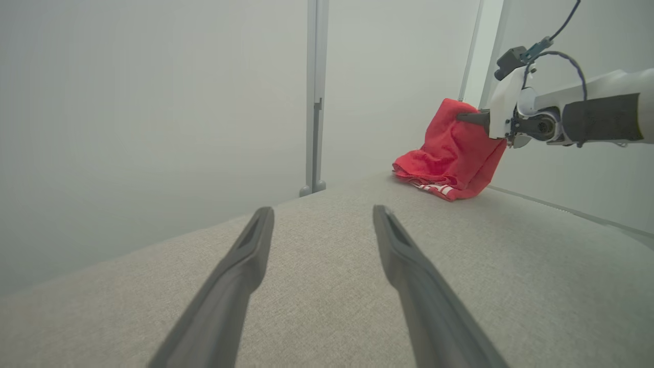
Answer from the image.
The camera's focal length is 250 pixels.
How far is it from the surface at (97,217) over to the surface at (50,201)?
7.3 centimetres.
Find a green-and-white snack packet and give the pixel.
Not found.
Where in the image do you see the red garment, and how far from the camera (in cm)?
(449,158), 45.8 centimetres
